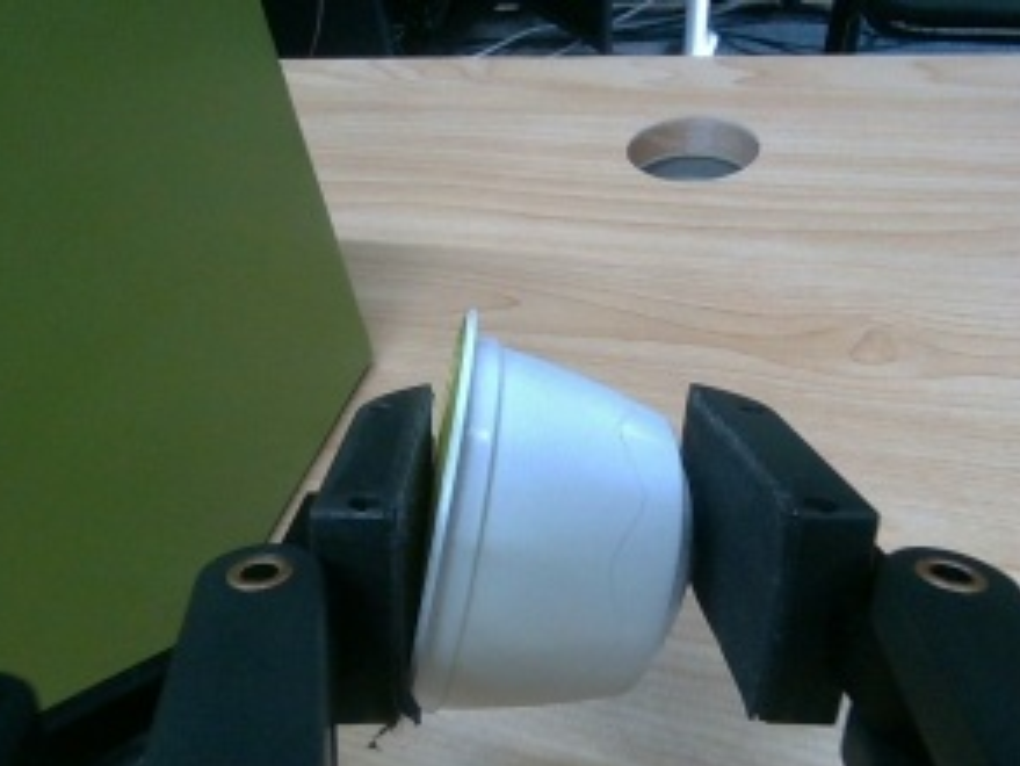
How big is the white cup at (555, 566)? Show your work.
Physical size ≈ 3.9 cm
Edge pixels: (538, 705), (581, 373)
Size in pixels = √((581 − 538)² + (705 − 373)²) = 335 px
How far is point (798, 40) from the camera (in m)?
1.653
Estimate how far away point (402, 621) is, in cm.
7.5
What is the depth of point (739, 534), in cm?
8.1
